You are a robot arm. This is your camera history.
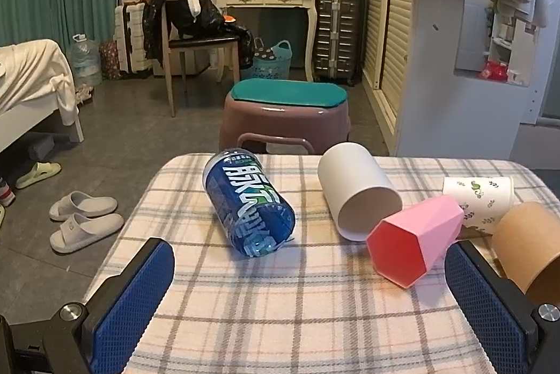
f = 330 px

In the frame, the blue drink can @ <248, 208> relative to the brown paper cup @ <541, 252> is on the left.
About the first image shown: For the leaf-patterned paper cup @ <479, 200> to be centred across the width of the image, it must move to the left.
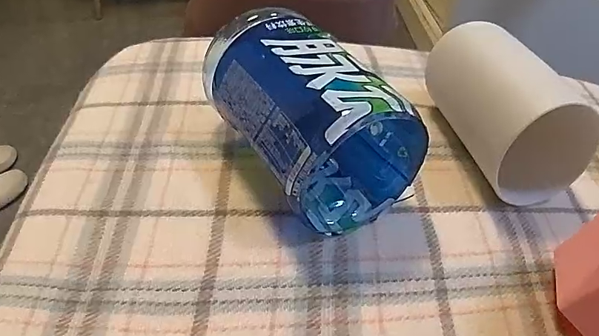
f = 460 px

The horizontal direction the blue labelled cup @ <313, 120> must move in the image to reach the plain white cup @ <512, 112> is right.
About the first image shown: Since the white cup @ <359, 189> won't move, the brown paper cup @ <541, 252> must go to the left in the image to meet it.
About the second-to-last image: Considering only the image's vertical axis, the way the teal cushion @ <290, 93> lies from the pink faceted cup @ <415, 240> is up.
